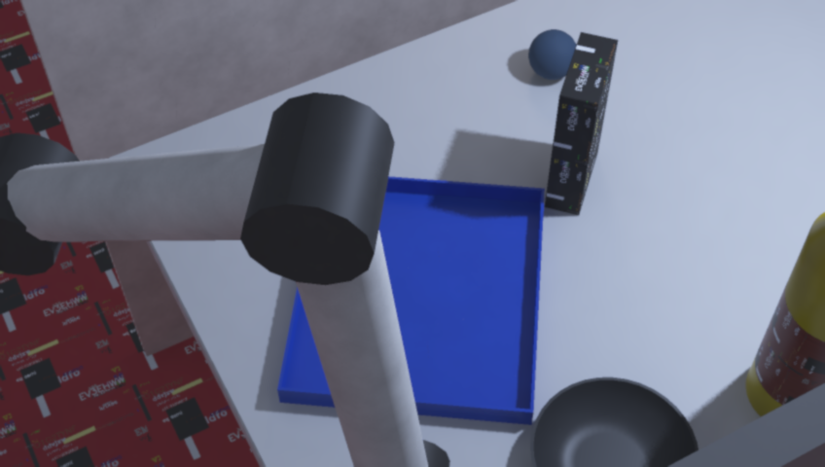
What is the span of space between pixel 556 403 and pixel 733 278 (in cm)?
24.9

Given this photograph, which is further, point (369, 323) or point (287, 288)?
point (287, 288)

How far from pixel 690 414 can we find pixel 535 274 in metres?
0.21

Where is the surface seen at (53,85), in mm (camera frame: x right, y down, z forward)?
(-453, -187, 1528)

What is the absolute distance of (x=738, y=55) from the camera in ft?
4.64

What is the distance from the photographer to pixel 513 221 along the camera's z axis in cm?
126.8

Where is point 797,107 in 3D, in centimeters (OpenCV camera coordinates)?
(43.3, -14.2, 136.5)

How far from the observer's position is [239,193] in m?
0.63

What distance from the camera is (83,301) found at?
6.981 feet

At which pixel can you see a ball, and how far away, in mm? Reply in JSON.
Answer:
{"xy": [552, 53], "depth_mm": 1349}

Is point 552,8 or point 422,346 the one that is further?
point 552,8

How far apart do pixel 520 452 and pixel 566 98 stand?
0.33m

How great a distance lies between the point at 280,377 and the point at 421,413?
0.14 m

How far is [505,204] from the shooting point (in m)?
1.28

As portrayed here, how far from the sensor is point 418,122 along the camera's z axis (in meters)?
1.35

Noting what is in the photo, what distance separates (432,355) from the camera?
1.17m

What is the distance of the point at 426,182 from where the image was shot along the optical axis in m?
1.27

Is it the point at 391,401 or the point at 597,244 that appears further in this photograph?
the point at 597,244
